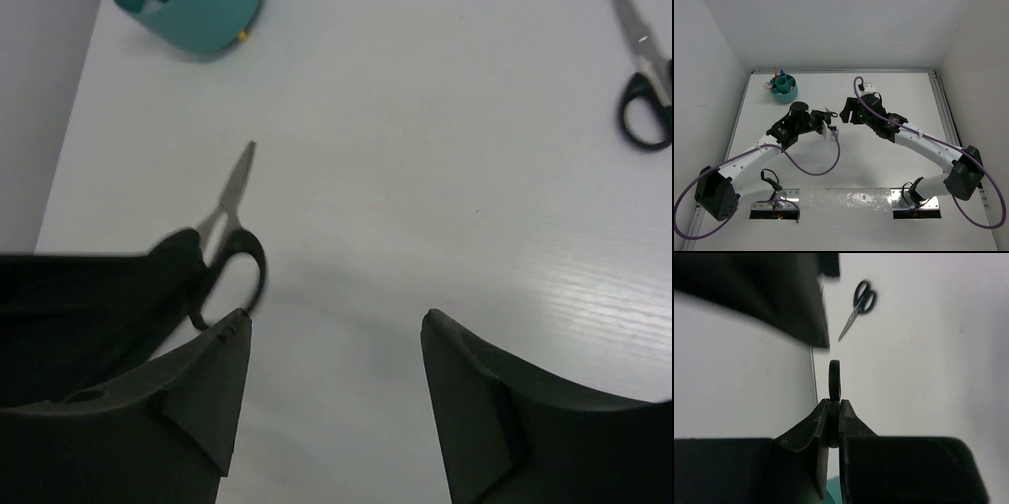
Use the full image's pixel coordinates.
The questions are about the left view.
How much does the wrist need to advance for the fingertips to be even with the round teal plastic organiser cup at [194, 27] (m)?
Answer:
Close to 0.366 m.
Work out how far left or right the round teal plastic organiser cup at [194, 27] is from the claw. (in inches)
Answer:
5.6 in to the left to line up with the round teal plastic organiser cup at [194, 27].
